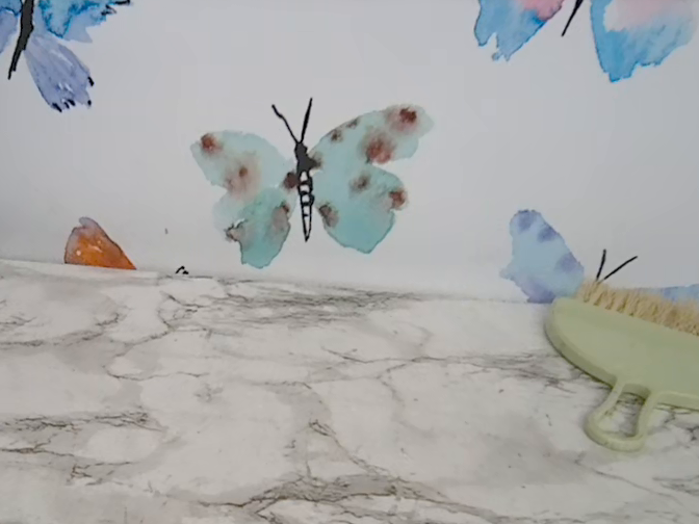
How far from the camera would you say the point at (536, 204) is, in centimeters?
approximately 52.6 cm
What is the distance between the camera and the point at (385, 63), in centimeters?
approximately 49.0 cm
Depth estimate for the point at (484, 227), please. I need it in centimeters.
approximately 53.0 cm
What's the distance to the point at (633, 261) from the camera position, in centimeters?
approximately 54.2 cm
